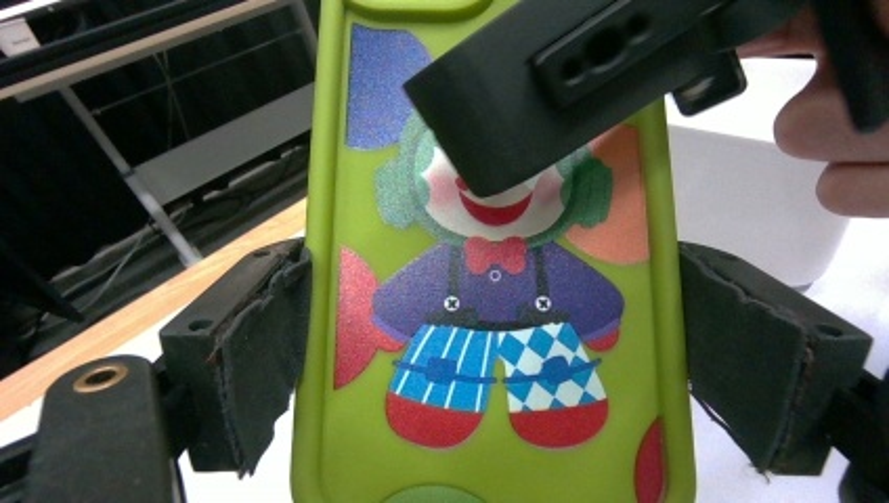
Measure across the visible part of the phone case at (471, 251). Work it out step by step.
Physical span ~ 6.6 cm
Opposite edges: (311, 251), (676, 251)
Span in the image = 676 - 311 = 365 px
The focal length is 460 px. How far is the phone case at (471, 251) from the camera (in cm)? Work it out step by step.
Distance from the camera = focal length * physical span / span in the image = 460 * 6.6 / 365 = 8.3 cm
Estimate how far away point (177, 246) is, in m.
1.59
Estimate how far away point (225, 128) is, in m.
1.58
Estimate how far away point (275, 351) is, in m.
0.07
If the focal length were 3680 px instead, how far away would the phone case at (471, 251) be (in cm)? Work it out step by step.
Distance from the camera = focal length * physical span / span in the image = 3680 * 6.6 / 365 = 66.5 cm
